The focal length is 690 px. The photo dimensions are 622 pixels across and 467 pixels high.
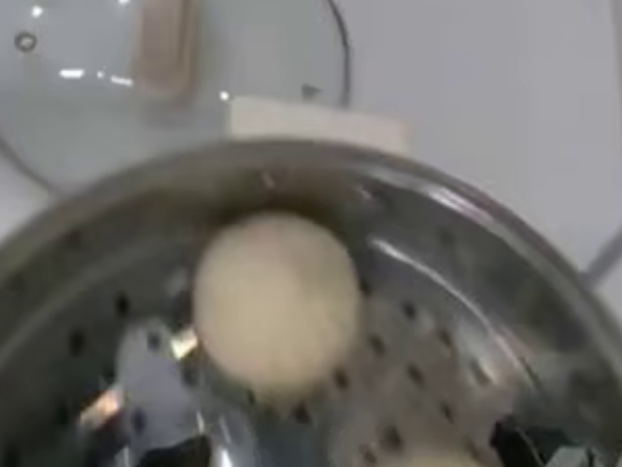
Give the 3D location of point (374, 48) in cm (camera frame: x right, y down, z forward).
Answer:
(5.1, -14.9, 56.9)

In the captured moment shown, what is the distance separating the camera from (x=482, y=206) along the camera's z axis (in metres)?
0.285

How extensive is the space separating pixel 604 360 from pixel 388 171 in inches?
4.54

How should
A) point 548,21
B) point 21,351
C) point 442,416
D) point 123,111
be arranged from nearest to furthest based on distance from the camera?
point 21,351, point 442,416, point 123,111, point 548,21

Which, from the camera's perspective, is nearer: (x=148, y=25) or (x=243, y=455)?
(x=243, y=455)

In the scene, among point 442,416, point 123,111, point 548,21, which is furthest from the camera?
point 548,21

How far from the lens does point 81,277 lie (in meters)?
0.285

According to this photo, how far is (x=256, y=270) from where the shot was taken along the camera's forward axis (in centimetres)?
28.8

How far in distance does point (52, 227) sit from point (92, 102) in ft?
0.849

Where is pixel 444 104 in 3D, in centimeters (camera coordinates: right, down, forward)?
(10.8, -10.3, 56.4)

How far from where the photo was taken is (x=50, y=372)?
281 mm

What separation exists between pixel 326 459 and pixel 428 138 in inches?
12.50

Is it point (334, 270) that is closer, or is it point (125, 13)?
point (334, 270)

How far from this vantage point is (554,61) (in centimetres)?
60.6

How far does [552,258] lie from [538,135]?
1.052 ft

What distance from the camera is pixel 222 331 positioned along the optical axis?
0.948ft

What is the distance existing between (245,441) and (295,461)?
0.023 metres

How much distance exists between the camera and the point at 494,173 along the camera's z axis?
54.9 centimetres

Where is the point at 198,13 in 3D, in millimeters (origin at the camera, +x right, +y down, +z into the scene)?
(-87, -168, 543)

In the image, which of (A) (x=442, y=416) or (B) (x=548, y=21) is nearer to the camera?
(A) (x=442, y=416)

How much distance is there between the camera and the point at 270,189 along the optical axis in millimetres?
305

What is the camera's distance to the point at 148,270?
303mm
